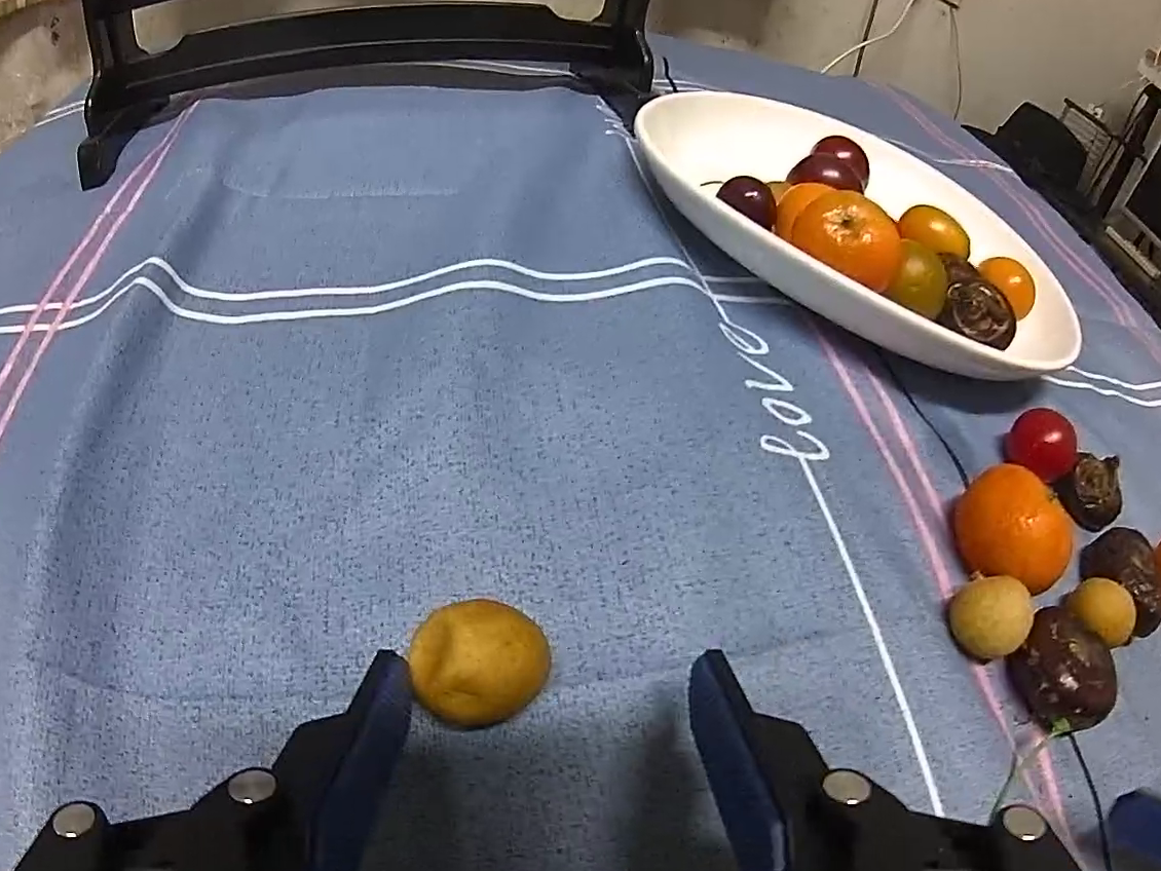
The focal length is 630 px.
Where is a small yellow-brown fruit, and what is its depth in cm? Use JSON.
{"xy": [477, 661], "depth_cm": 11.6}
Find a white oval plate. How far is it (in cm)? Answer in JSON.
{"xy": [693, 133], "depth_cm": 29.7}
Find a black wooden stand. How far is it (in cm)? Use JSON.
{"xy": [364, 40], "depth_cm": 30.4}
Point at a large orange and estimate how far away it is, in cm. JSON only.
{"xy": [1013, 528], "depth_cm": 14.8}
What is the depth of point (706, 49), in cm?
50.0
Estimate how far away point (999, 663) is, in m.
0.152
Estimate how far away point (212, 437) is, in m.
0.160
